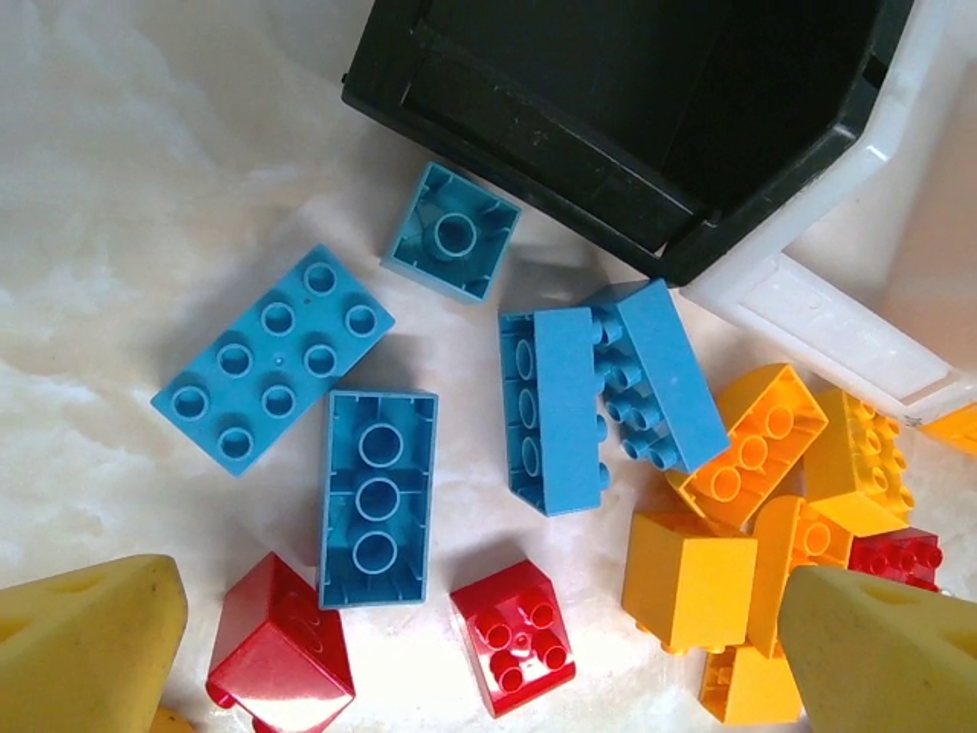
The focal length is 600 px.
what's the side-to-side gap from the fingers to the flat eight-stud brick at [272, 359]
left 5.9 centimeters
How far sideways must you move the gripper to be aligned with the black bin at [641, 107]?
right 5.7 centimeters
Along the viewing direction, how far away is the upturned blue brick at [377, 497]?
about 18.1 centimeters
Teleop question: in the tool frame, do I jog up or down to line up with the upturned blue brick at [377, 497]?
down
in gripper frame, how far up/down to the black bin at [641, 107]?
up 6.3 centimeters
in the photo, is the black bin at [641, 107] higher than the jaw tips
yes
